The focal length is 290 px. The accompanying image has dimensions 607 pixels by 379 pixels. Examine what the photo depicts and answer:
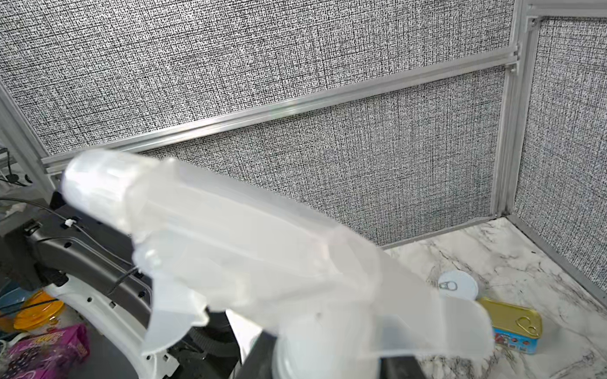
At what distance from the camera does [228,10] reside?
1.793 feet

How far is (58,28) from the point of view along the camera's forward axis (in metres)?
0.548

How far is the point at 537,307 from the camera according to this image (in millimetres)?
537

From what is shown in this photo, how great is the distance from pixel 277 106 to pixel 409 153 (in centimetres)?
33.7

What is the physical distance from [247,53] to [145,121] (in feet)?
0.818

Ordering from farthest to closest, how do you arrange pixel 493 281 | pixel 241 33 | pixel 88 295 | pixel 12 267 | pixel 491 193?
pixel 491 193 → pixel 493 281 → pixel 241 33 → pixel 88 295 → pixel 12 267

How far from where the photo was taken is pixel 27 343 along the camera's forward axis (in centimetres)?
69.4

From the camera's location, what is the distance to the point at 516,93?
613mm

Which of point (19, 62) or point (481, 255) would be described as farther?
point (481, 255)

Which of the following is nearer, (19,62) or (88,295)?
(88,295)

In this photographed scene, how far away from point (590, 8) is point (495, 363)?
1.901 feet

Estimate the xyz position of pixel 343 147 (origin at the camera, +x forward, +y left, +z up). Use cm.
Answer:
(68.3, -9.6, 9.5)

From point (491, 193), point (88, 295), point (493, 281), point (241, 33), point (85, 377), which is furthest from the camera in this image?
point (491, 193)

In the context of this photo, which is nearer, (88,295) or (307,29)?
(88,295)

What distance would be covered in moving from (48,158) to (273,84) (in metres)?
0.471

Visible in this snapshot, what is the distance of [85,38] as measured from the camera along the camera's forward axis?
0.557 meters

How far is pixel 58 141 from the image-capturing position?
0.640 metres

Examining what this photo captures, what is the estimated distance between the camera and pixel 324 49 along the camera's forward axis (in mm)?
583

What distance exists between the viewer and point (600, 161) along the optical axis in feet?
1.602

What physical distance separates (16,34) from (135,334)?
52.5 cm

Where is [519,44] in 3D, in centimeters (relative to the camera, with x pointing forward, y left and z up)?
(57.8, -46.6, 29.2)

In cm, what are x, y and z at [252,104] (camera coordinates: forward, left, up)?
(62.6, 10.5, 16.9)

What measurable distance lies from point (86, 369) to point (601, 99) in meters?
1.124
